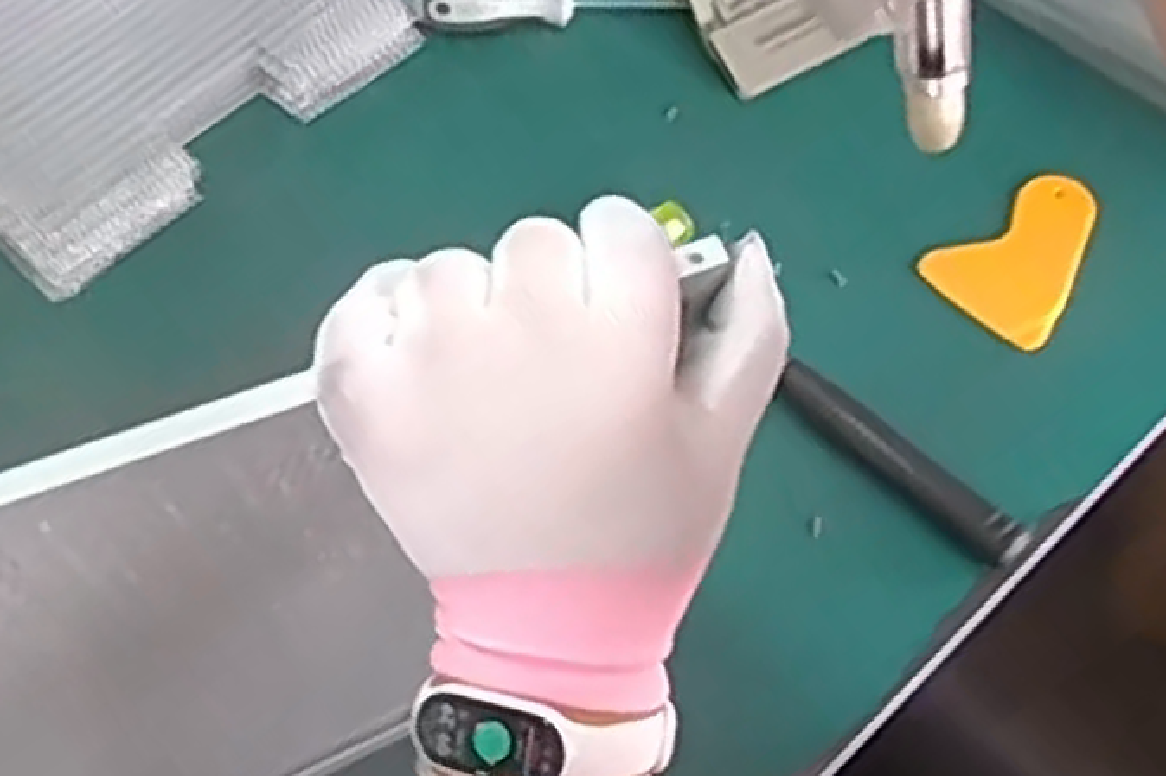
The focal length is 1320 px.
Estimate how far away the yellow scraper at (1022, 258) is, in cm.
65.3
